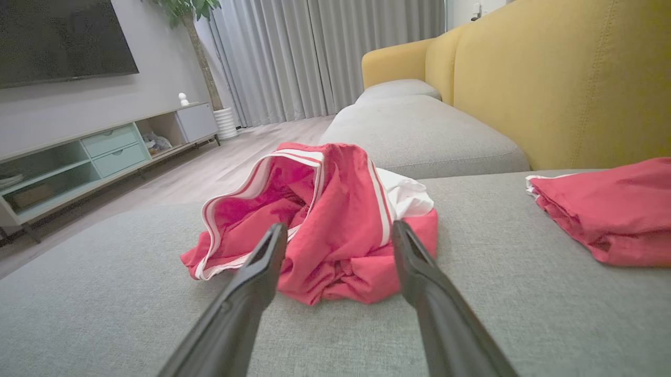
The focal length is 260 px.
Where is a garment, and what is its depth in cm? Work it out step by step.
Pixel: (325, 220)
Edges: (297, 300), (334, 143)
Size in the image = √((334 − 297)² + (300 − 143)²) = 161 px
Real size ≈ 13.2 cm
Distance = focal length × real size ÷ size in the image = 260 × 13.2 ÷ 161 = 21.3 cm
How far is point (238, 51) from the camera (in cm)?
350.1
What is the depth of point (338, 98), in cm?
356.4
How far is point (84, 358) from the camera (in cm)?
20.7
